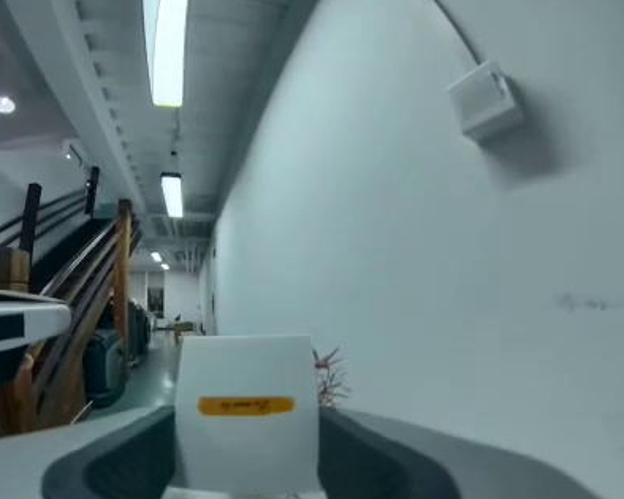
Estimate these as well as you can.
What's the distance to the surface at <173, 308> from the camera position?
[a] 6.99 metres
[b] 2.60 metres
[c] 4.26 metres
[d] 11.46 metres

c

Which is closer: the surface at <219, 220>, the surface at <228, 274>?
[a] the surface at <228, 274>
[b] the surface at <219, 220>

a

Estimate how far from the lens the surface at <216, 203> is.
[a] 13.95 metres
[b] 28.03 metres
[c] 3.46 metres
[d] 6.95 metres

c

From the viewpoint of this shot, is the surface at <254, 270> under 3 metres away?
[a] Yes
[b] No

a

